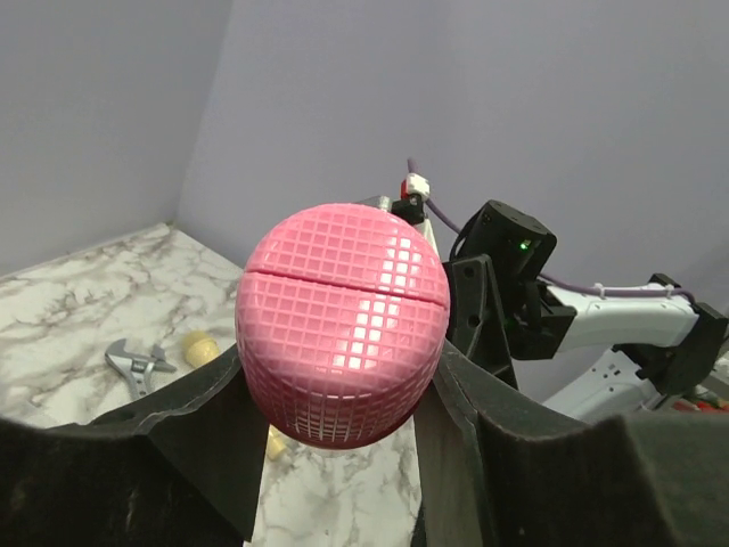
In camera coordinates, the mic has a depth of 3 inches.
